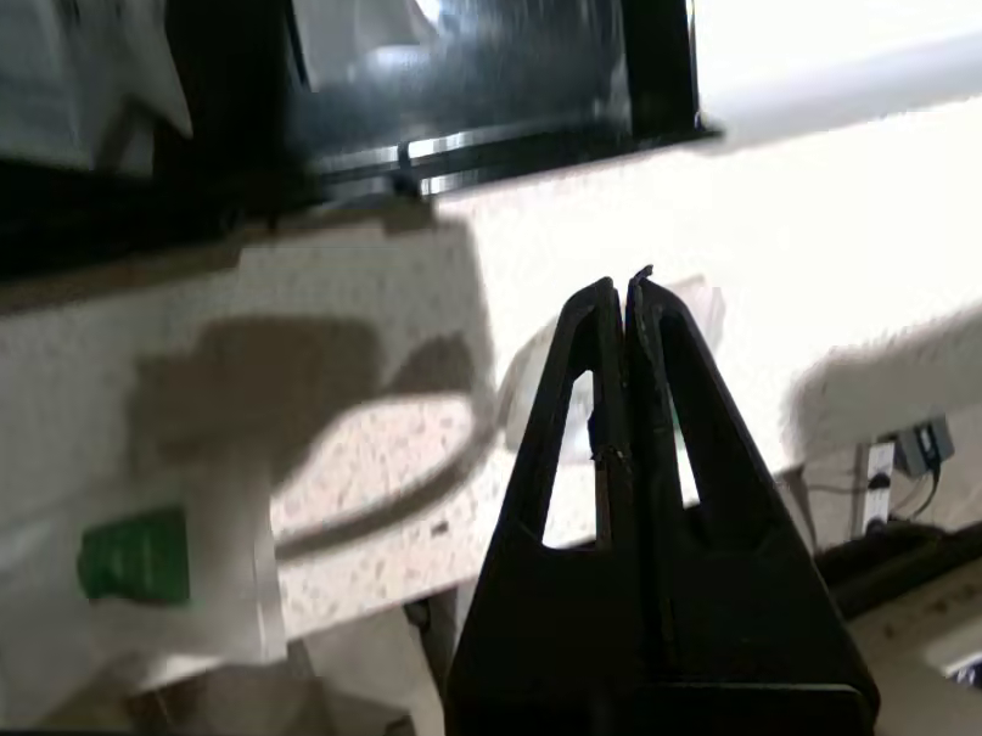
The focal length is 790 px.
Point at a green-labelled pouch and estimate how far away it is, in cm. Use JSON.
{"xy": [142, 579], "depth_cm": 22.3}
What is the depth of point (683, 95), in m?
0.213
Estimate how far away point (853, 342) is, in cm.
30.8
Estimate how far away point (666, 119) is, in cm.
22.4
